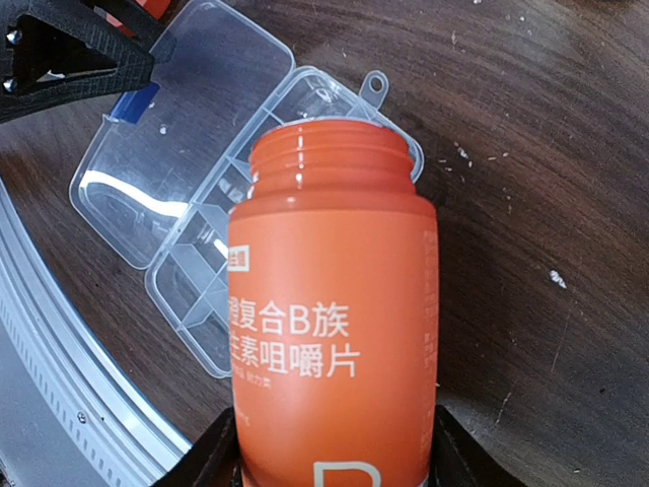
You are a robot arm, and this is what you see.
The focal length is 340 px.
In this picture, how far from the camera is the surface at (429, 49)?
12.7 centimetres
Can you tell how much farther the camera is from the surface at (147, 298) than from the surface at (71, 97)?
6.5 centimetres
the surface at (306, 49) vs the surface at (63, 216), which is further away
The surface at (63, 216)
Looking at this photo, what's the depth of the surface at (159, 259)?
16.7 centimetres
